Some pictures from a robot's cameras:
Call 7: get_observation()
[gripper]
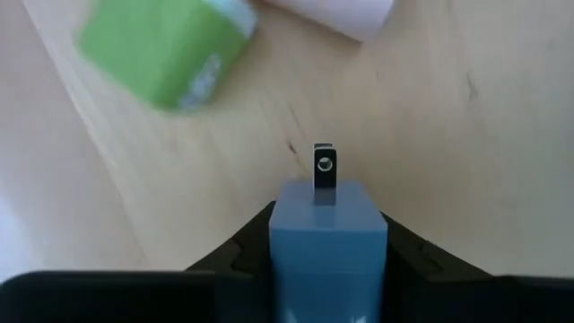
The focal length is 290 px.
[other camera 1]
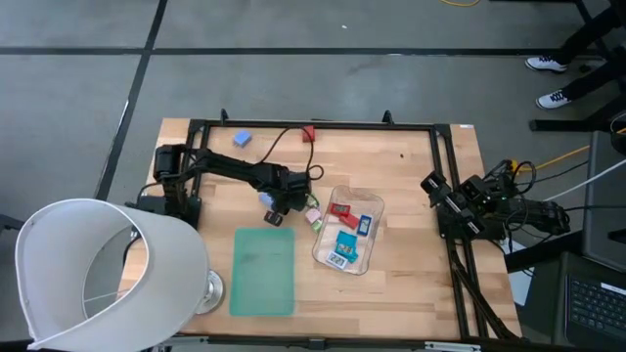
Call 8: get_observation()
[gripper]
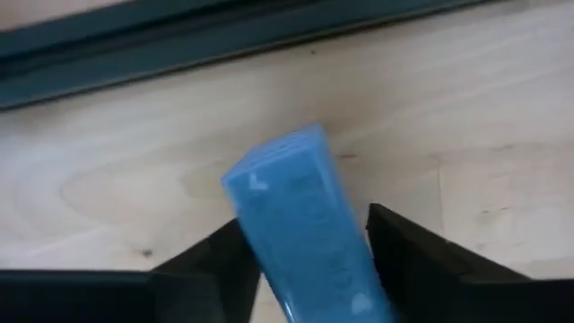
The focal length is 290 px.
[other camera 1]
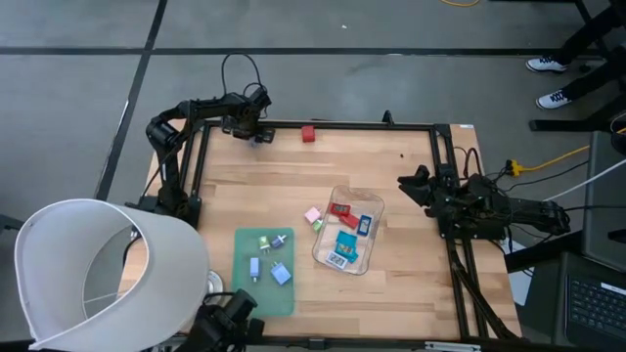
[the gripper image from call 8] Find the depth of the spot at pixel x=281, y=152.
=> around 0.073m
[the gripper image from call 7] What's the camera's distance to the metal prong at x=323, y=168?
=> around 0.090m
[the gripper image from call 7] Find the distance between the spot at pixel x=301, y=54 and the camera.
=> around 0.093m
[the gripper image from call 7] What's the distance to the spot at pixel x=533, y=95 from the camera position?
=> around 0.090m
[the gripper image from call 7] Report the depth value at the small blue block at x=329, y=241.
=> around 0.067m
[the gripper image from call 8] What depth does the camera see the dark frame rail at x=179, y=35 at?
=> around 0.096m
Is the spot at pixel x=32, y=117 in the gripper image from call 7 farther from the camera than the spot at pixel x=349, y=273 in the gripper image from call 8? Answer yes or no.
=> yes
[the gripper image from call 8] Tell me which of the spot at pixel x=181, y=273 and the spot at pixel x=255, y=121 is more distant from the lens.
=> the spot at pixel x=255, y=121
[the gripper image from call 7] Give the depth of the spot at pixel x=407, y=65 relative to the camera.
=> around 0.092m
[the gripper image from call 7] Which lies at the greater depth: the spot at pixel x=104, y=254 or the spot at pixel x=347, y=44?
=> the spot at pixel x=104, y=254
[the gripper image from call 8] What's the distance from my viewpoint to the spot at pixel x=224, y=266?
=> around 0.062m
